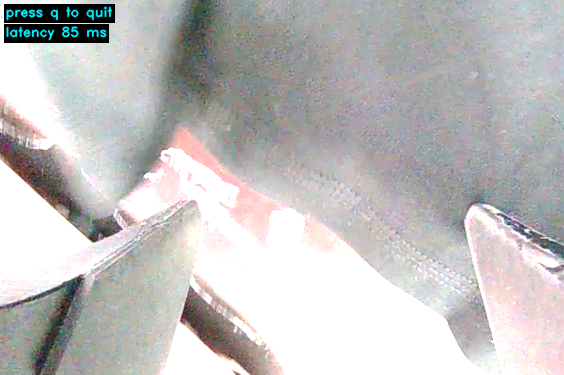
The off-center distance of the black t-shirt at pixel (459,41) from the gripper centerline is 34 mm to the right.
